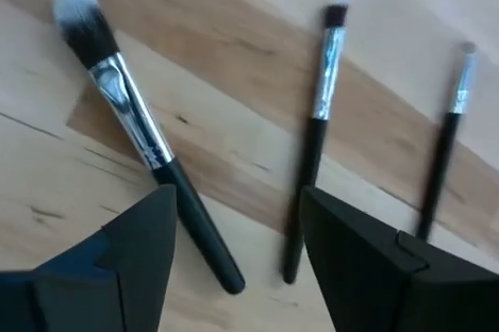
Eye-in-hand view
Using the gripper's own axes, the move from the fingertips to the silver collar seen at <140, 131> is 40 millimetres to the left, 12 millimetres up and 37 millimetres forward.
